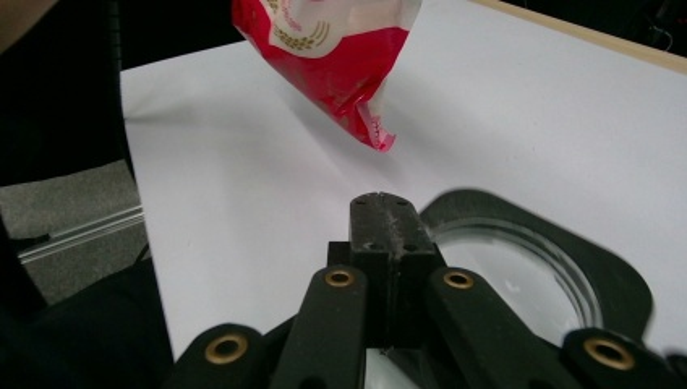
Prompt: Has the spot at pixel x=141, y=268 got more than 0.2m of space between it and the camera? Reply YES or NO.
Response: YES.

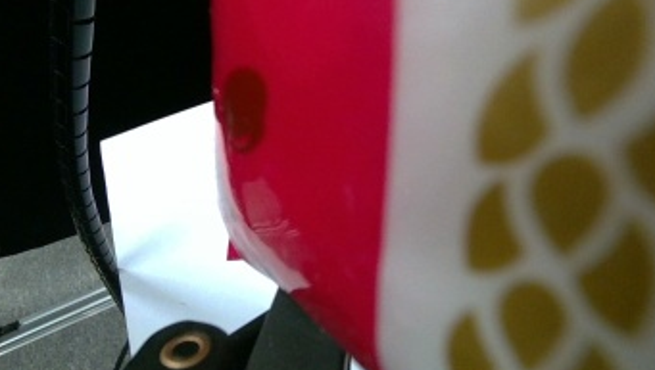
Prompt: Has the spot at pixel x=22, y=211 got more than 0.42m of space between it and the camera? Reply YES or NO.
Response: YES.

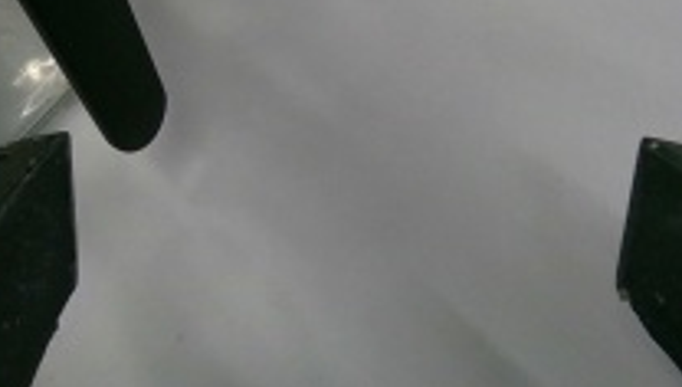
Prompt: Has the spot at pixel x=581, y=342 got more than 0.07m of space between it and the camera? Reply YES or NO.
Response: YES.

